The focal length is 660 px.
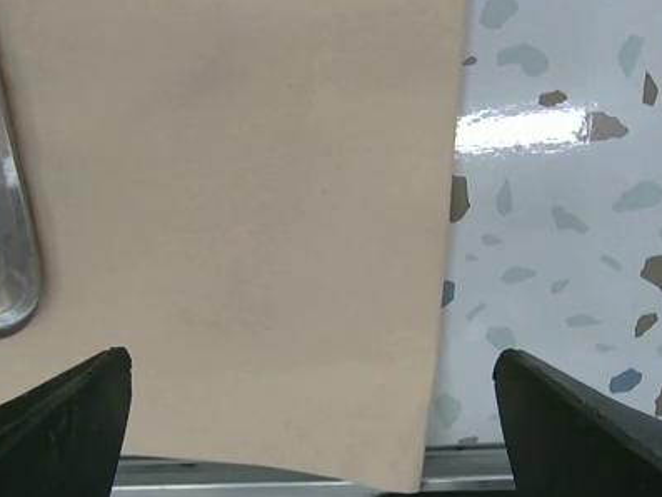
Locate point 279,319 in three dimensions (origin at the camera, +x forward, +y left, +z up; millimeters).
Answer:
(299, 24, -33)

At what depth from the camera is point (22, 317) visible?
302 millimetres

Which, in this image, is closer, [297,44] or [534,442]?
[534,442]

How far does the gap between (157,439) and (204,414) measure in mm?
32

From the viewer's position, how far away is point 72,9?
250 mm

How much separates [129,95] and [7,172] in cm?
6.3

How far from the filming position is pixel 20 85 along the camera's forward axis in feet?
0.860

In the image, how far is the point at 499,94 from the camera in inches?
10.15

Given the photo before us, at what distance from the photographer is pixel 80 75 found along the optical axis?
10.22 inches

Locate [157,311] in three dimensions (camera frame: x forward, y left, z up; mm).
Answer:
(301, 80, -29)

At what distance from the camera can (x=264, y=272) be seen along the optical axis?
29.1 cm

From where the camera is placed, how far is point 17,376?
32.0 cm

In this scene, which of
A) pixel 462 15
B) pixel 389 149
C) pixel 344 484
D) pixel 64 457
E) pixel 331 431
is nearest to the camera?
pixel 64 457

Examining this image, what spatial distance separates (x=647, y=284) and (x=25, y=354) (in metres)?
0.291

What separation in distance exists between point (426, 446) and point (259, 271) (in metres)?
0.128

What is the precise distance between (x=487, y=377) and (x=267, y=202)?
133mm

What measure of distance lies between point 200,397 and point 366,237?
0.385 ft

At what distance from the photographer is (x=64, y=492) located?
0.351 ft

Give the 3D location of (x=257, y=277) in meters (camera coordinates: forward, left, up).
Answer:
(0.292, 0.033, -0.013)

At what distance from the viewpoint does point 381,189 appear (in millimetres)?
273

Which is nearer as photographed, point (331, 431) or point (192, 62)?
point (192, 62)

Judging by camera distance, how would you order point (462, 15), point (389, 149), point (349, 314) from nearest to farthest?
point (462, 15), point (389, 149), point (349, 314)

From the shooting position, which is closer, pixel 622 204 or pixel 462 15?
pixel 462 15
